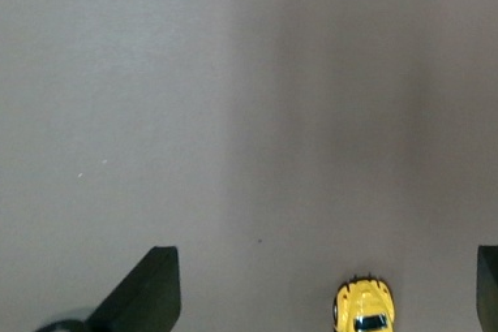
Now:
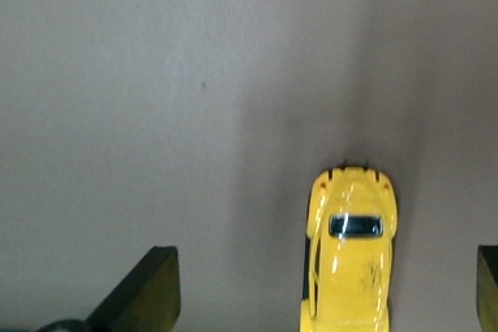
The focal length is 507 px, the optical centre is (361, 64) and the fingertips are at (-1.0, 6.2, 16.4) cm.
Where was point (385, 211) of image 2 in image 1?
[386, 308]
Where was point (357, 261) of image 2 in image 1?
out of view
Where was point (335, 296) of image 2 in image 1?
out of view
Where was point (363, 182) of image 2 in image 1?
[370, 291]
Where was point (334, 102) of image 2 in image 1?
[346, 234]
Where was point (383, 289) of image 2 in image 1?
out of view
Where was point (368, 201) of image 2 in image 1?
[375, 304]
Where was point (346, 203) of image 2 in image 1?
[361, 308]
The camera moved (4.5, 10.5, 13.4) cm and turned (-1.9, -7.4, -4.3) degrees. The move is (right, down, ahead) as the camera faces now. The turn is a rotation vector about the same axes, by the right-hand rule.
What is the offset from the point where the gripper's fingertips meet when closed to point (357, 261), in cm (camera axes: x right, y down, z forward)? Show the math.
In image 1: out of view, so can't triangulate
Depth by eye ≈ 24.8 cm
Right of the camera = (x - centre x) * depth / focal length = (357 - 361) * 24.8 / 507 = -0.2 cm
Down from the camera = (y - centre y) * depth / focal length = (261 - 64) * 24.8 / 507 = 9.6 cm
Offset = (right, down, depth) - fingertips = (-0.2, 9.6, 24.8) - (-1.0, 6.2, 16.4) = (0.8, 3.4, 8.4) cm
Would the fingertips close on that exact spot? no
